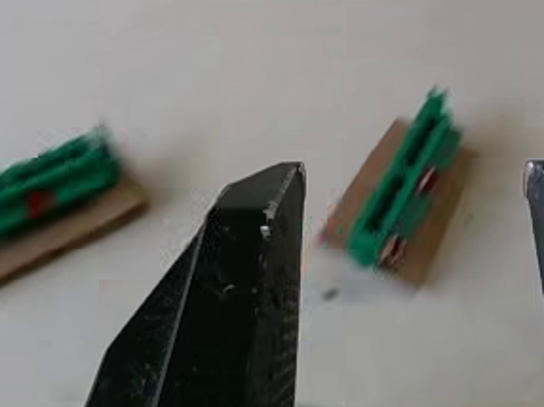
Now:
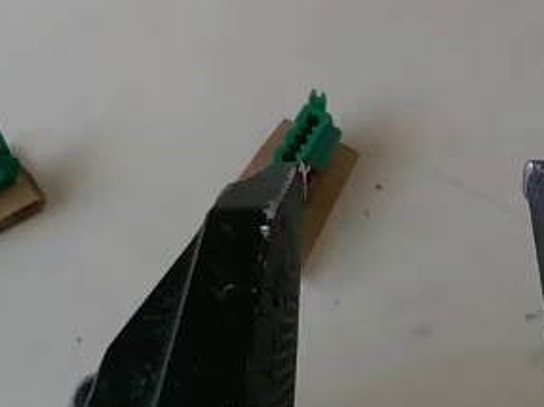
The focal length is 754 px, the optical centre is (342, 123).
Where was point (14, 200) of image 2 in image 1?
[119, 202]
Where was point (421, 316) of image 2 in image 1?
out of view
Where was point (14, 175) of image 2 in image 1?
[118, 177]
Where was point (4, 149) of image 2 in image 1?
[106, 150]
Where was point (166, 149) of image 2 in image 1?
[272, 149]
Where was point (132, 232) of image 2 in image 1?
hidden
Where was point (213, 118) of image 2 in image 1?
[320, 118]
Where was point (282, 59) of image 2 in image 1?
[387, 56]
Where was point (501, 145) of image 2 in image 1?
out of view
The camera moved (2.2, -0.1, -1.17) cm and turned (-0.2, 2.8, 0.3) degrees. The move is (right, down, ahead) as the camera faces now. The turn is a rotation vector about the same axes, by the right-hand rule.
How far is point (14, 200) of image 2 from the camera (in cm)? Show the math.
In image 1: (119, 202)
Lens distortion: small
Corrected for the turn = (119, 202) rotated by (0.2, -2.8, -0.3) degrees = (79, 202)
Shift in x = 79 - 14 = 65 px
Pixels from centre = 79 - 342 = -263 px
Depth = (focal length × move right - pixels from centre × move ahead) / shift = (754 × 2.2 - (-263) × (-1.17)) / 65 = (1658.8 - 307.71) / 65 = 1351.09 / 65 = 20.8 cm
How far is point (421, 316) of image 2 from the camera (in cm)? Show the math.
In image 1: out of view, so can't triangulate
Depth by eye ≈ 19.2 cm
